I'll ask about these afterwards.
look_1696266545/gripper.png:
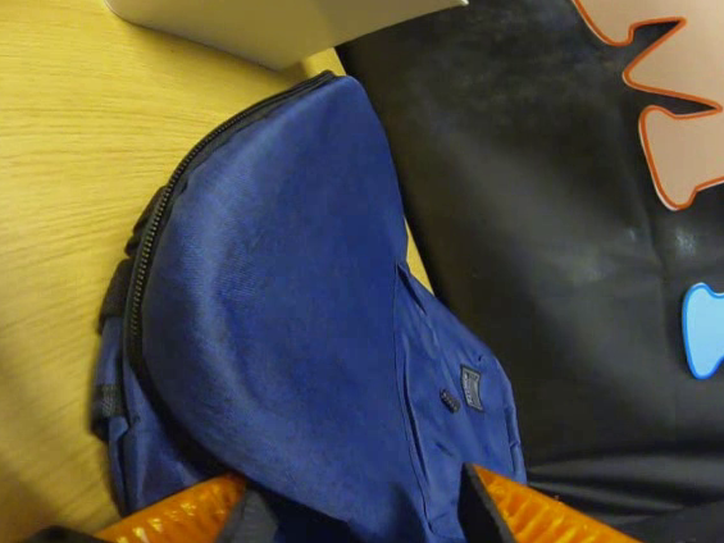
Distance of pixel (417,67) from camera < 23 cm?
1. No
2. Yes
1
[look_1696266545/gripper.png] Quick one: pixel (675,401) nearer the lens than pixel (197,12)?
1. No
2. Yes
1
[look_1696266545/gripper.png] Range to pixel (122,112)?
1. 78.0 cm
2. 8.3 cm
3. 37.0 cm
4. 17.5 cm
4
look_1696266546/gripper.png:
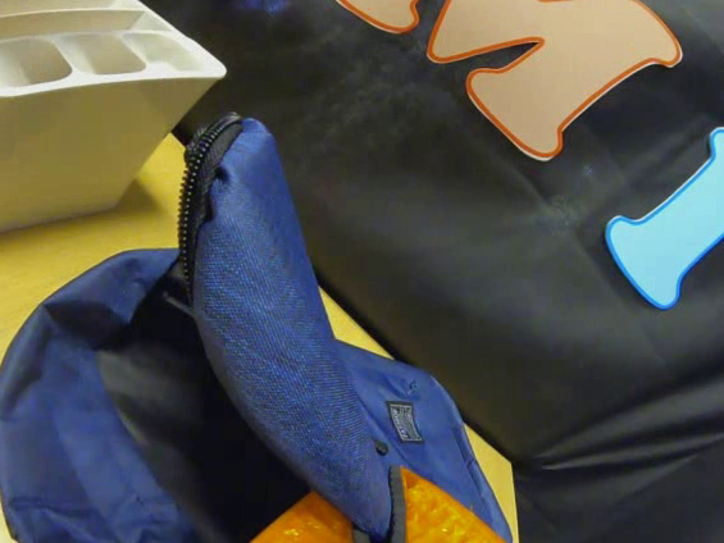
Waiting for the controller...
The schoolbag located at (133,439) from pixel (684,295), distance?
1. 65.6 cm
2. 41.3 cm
1
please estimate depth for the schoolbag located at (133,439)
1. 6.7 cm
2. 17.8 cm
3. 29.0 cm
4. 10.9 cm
2
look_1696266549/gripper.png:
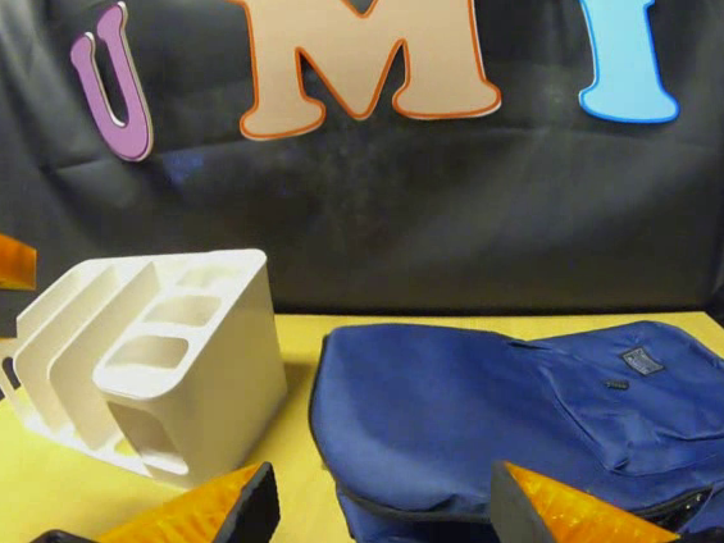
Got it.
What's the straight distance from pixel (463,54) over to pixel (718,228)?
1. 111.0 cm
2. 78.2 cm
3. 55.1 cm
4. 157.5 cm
3
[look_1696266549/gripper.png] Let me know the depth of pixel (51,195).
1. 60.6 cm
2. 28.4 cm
1
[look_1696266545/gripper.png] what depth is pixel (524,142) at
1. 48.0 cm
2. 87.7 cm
1
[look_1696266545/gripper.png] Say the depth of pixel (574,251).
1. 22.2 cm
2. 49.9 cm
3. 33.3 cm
2
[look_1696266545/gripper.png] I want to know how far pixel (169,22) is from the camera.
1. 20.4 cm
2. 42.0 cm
1
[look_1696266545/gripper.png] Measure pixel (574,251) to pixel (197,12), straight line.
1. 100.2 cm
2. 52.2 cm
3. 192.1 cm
2
